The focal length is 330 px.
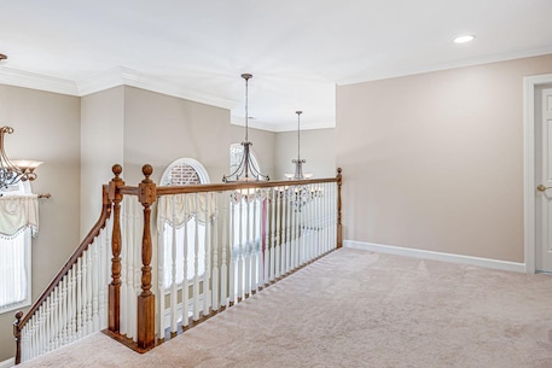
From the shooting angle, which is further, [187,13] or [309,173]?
[309,173]

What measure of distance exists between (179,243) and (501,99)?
15.1ft

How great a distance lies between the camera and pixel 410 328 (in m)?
2.25

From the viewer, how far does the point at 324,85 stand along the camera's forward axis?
4748 millimetres

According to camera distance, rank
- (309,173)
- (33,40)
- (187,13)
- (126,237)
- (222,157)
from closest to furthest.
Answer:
(126,237) → (187,13) → (33,40) → (222,157) → (309,173)

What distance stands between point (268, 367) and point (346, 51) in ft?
9.79

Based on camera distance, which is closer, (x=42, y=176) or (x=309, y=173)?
(x=42, y=176)

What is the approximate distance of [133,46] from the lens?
131 inches

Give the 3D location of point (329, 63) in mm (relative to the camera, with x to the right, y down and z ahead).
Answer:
(613, -1397, 3798)

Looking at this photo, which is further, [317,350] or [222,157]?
[222,157]

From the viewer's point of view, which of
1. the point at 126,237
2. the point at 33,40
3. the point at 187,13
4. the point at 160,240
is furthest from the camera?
the point at 33,40

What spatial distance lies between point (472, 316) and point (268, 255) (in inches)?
67.2

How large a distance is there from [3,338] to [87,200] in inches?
76.4

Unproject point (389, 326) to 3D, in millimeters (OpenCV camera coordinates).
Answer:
(785, 985, 2286)

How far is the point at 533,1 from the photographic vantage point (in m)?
2.44

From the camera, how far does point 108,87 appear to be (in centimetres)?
435

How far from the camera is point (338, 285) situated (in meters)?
3.08

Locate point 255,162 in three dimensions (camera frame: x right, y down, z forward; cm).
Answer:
(-50, -54, 807)

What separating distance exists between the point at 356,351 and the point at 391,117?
299cm

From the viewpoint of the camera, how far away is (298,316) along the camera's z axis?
2.44 metres

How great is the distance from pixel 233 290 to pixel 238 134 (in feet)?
17.6

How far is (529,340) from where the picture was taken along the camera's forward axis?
6.80 feet

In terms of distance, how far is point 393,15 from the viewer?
8.69 ft
